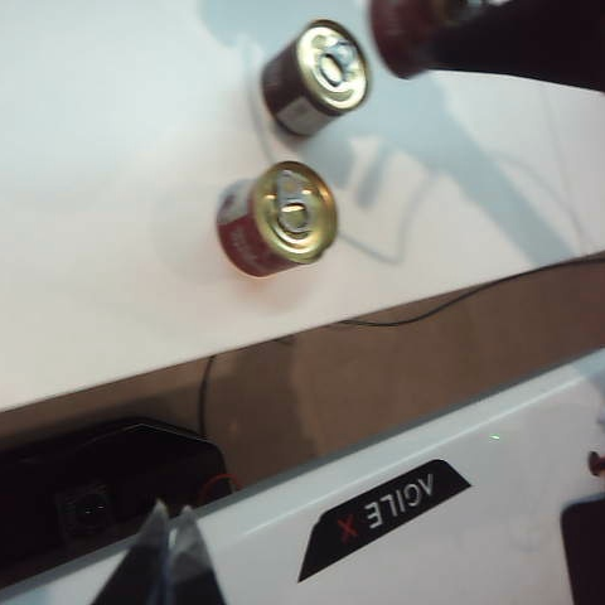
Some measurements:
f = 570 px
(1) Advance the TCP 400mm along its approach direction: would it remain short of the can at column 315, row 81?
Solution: no
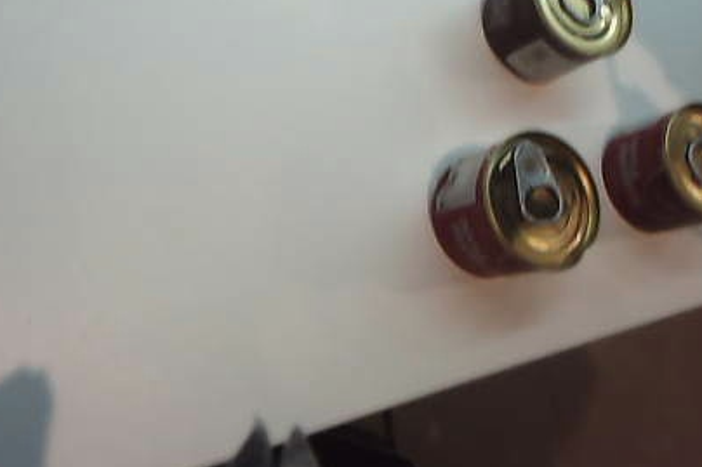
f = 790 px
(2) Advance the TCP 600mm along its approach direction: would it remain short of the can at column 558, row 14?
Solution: no
